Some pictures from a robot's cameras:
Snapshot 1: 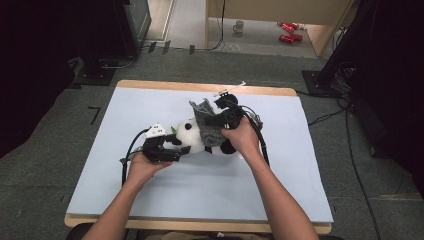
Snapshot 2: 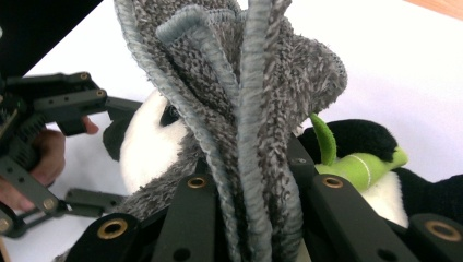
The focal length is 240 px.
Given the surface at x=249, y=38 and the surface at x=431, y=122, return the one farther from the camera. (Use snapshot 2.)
the surface at x=431, y=122
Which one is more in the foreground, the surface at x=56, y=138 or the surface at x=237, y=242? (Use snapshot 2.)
the surface at x=237, y=242
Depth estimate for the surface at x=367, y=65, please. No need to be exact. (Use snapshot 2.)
about 0.24 metres
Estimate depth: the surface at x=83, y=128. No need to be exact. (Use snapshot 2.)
about 0.20 metres
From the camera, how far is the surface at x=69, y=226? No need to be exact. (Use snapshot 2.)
about 0.27 metres
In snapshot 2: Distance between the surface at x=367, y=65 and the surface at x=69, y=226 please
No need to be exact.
about 0.37 metres
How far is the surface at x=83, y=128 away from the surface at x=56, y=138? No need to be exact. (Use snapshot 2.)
about 0.02 metres
